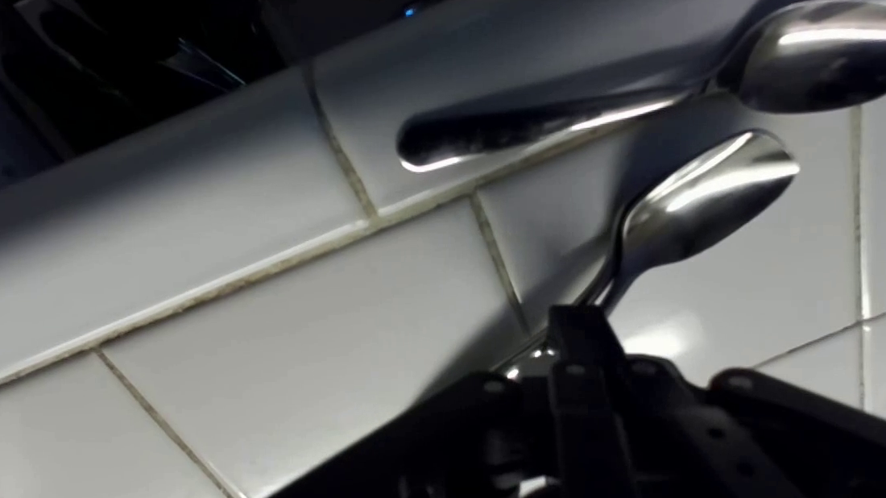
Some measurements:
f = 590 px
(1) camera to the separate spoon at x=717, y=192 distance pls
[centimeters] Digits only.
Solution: 16.6
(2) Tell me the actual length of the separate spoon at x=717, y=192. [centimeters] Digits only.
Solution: 6.4
